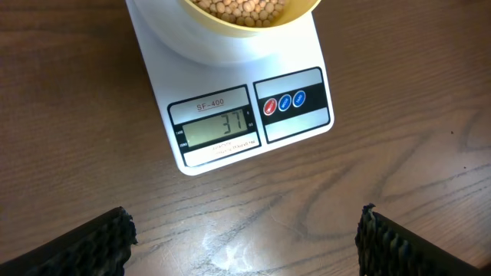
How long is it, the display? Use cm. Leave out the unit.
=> 5.0
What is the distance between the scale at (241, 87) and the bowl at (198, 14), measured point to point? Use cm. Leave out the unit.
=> 7.7
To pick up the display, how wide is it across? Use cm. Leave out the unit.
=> 1.8
